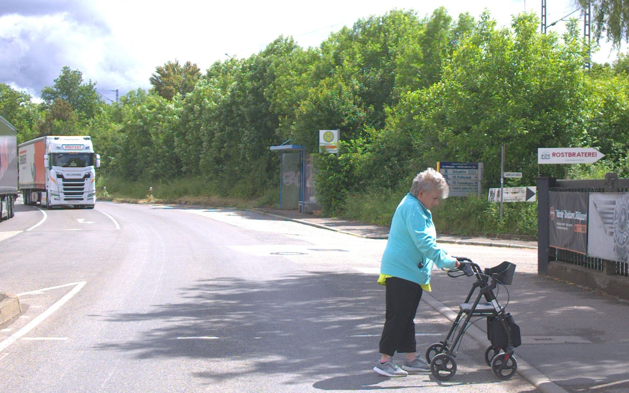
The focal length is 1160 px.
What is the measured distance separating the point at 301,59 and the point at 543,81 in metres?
27.6

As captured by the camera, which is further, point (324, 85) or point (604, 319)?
point (324, 85)

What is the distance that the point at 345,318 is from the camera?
12349mm

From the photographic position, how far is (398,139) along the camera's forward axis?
4359 centimetres

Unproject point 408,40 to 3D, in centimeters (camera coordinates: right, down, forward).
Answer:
(397, -651, 4896)

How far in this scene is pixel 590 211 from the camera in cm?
1538

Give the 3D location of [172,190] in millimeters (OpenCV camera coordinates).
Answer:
(-9381, -413, 76907)

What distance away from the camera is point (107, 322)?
12.2 meters

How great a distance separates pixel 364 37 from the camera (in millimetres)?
50557

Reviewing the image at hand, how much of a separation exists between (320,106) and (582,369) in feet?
127

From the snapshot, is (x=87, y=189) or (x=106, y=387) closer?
(x=106, y=387)

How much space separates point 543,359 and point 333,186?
1428 inches

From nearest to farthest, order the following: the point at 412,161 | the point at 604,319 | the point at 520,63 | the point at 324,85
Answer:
1. the point at 604,319
2. the point at 520,63
3. the point at 412,161
4. the point at 324,85

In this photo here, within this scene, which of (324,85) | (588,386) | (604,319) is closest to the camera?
(588,386)

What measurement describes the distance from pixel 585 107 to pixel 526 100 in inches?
69.5

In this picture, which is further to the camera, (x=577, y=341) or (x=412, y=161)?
(x=412, y=161)

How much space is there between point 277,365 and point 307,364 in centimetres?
25

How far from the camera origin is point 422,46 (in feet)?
133

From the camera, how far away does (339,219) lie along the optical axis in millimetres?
41851

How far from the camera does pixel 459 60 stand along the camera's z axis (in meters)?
42.5

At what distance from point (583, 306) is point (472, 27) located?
96.8 feet

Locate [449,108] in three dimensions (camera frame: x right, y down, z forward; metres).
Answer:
(4.26, -2.78, 36.93)

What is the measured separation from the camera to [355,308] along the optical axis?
43.7 ft
